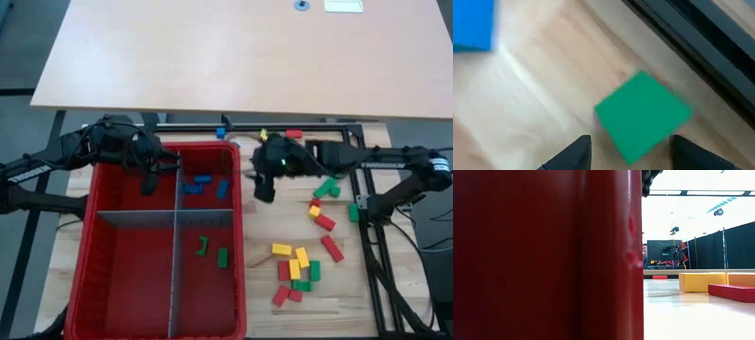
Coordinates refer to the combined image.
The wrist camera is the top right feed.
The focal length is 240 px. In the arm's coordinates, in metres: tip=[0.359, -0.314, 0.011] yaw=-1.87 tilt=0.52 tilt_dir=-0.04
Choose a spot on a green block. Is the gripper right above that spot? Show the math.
Green block: at (641, 118)
Going straight down, the gripper lands at: (637, 148)
Gap right in the image: about 0.002 m
Gap up in the image: about 0.012 m
Image right, in the arm's axes = (cos(yaw), sin(yaw)) = (cos(-1.87), sin(-1.87)) = (-0.295, -0.956)
Image up, in the arm's axes = (-sin(yaw), cos(yaw)) = (0.956, -0.295)
Move = gap right * image right + gap up * image up = 0.002 * (-0.295, -0.956) + 0.012 * (0.956, -0.295) = (0.011, -0.005) m
New position = tip + move = (0.359, -0.314) + (0.011, -0.005) = (0.370, -0.319) m
Distance to move = sqrt(0.011^2 + (-0.005)^2) = 0.012 m
Lined up (within 0.02 m)? 0.012 < 0.02, so yes
